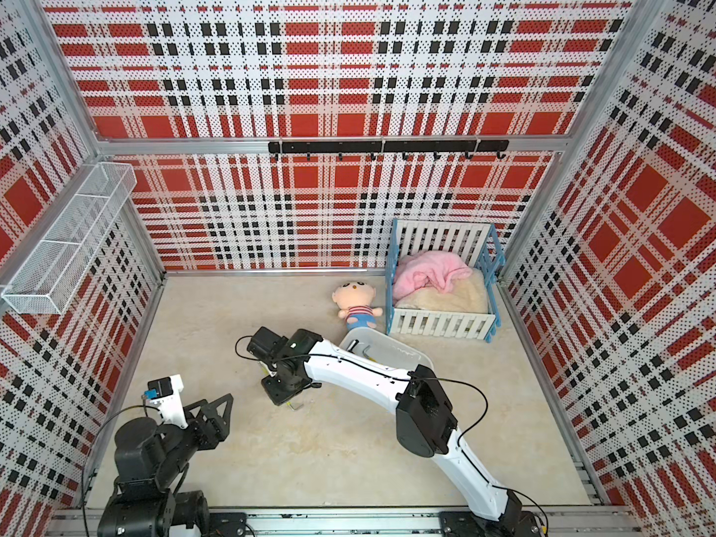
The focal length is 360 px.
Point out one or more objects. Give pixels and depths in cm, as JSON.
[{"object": "cream fluffy blanket", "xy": [470, 295], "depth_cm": 105.9}, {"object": "blue white toy crib", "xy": [442, 277], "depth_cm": 101.5}, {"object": "pink fleece blanket", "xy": [416, 268], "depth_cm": 101.9}, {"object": "plush doll pink head", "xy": [354, 299], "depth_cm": 106.8}, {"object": "white wire mesh shelf", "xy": [45, 283], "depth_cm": 69.5}]
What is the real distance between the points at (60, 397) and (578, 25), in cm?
135.3
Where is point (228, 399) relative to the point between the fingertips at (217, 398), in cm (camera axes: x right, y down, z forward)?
2.8, -0.6, -2.8
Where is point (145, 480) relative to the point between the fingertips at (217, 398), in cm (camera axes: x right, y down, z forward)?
-4.4, 6.0, -20.7
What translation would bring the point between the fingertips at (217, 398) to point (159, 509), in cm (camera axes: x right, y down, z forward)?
-2.1, 9.5, -21.5
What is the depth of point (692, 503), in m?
0.65
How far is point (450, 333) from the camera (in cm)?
104.9
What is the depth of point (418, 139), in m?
0.92
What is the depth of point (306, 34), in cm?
74.9
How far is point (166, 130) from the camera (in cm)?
89.1
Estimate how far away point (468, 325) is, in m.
1.01
